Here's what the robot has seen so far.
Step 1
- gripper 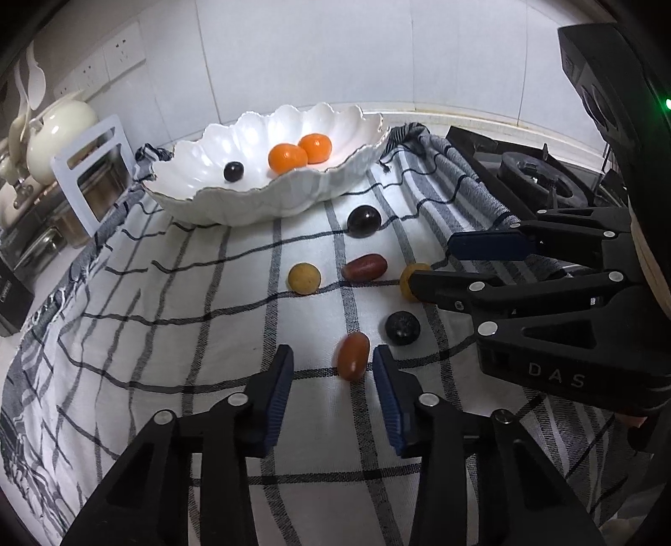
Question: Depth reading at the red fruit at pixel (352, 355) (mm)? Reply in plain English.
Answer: Approximately 140 millimetres.

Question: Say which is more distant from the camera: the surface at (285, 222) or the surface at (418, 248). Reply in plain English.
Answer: The surface at (285, 222) is the more distant one.

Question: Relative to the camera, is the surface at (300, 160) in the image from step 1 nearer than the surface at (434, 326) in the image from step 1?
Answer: no

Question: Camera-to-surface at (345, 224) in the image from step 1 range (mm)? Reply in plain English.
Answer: The surface at (345, 224) in the image from step 1 sits about 234 millimetres away.

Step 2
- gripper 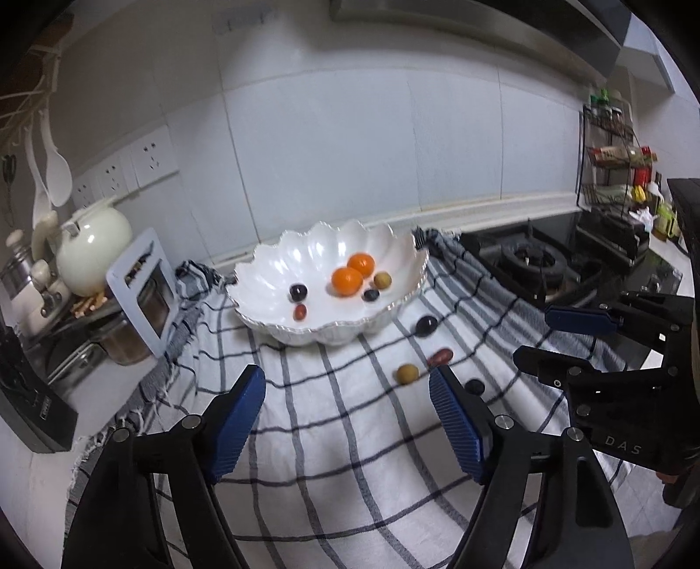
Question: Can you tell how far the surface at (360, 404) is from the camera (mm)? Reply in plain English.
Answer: Roughly 264 millimetres from the viewpoint.

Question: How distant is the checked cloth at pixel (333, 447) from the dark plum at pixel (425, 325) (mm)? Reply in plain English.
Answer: Around 179 millimetres.

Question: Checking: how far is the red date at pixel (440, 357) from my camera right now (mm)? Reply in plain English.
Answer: That's 284 millimetres.

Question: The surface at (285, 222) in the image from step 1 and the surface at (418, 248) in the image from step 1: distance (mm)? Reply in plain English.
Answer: Just about 126 millimetres.

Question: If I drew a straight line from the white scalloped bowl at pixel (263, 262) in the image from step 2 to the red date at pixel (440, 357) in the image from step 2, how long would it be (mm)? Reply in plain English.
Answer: Approximately 313 millimetres.

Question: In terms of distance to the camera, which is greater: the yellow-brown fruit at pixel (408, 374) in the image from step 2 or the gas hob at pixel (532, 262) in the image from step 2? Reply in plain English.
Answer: The gas hob, by depth.

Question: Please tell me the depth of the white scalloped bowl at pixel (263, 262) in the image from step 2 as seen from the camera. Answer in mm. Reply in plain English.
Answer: I'd say 433 millimetres.

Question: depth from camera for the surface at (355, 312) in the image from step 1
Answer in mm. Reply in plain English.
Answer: 172 millimetres.

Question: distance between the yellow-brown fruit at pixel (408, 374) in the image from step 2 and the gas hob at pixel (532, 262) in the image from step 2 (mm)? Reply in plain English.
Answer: Around 282 millimetres.

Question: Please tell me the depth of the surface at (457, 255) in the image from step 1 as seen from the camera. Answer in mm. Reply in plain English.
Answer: It's 153 millimetres away.

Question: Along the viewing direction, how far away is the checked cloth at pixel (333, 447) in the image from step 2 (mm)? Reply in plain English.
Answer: I'd say 228 millimetres.

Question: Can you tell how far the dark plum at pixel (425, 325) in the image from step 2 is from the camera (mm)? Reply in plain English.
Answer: It's 319 millimetres away.

